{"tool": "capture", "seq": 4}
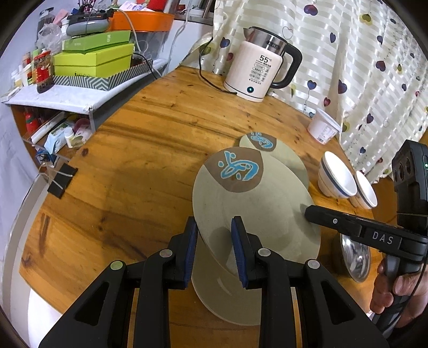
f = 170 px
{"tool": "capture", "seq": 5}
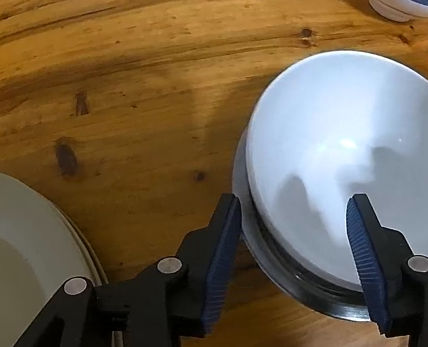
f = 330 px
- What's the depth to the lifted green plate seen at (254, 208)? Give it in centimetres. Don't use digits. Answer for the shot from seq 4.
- Fifteen centimetres
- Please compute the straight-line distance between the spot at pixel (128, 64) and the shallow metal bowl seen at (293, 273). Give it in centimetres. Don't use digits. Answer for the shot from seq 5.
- Seventeen centimetres
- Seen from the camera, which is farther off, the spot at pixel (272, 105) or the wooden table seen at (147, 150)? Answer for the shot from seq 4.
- The spot at pixel (272, 105)
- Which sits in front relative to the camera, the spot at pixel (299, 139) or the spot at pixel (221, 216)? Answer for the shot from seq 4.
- The spot at pixel (221, 216)
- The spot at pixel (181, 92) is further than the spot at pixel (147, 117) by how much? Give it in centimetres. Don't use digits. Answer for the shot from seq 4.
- Ten centimetres
